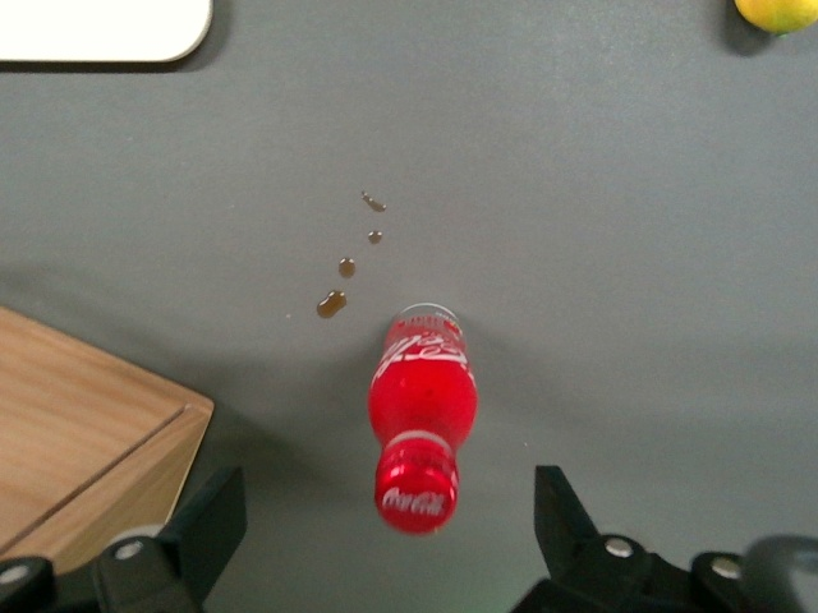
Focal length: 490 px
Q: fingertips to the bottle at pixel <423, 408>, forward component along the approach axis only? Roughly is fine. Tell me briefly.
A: 42 mm.
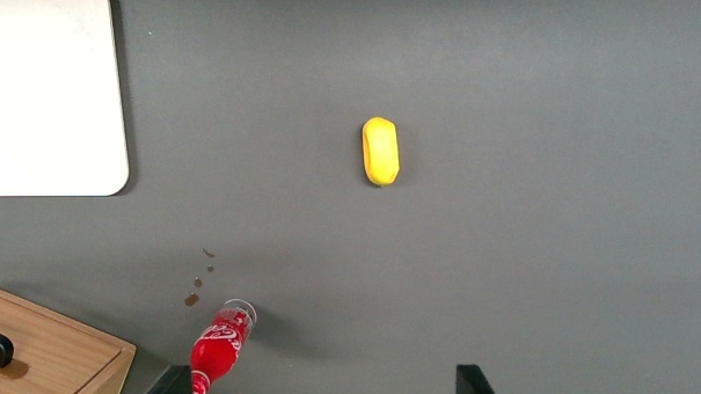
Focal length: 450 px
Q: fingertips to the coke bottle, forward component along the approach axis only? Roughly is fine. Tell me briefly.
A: 340 mm.
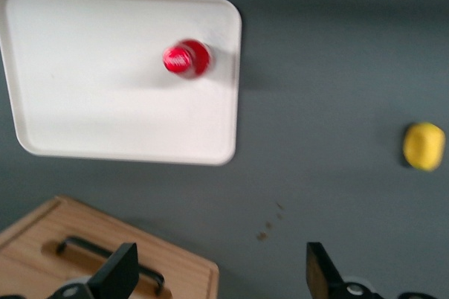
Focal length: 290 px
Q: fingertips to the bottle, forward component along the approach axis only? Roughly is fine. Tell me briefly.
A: 158 mm.
